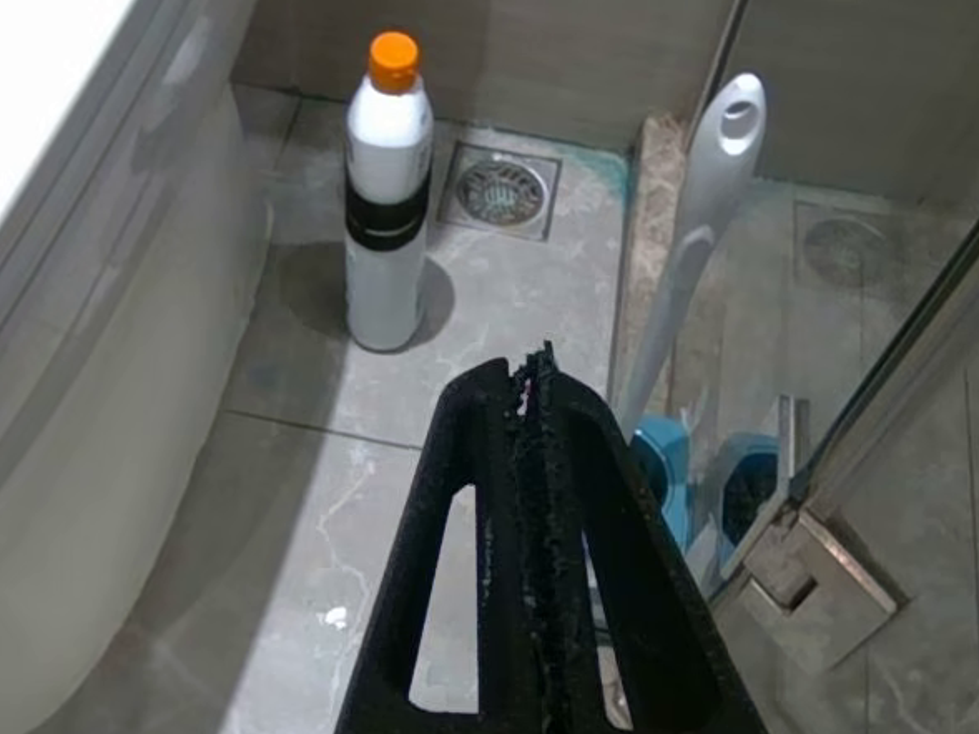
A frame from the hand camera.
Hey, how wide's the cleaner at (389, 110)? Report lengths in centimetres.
Approximately 6 cm
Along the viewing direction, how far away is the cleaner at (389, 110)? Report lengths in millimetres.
Approximately 678 mm
